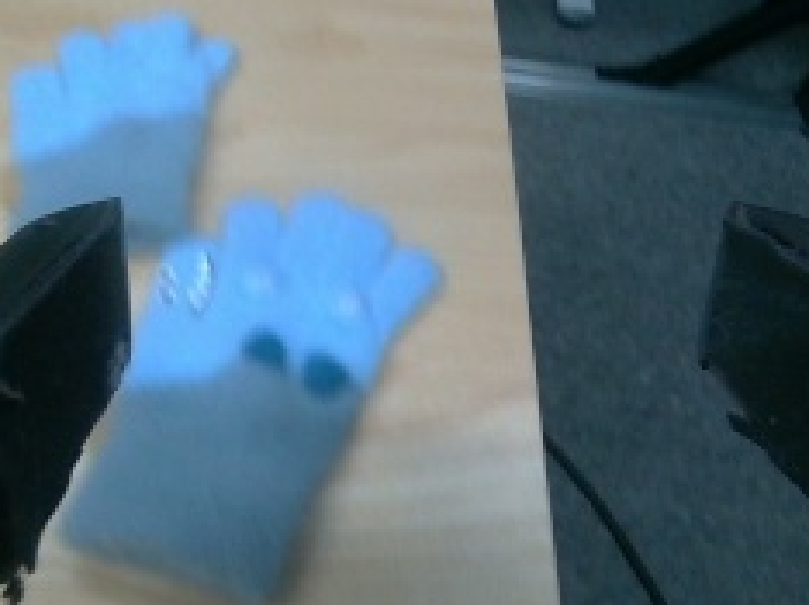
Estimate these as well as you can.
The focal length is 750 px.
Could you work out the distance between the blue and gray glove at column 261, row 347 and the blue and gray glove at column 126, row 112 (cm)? 12.1 centimeters
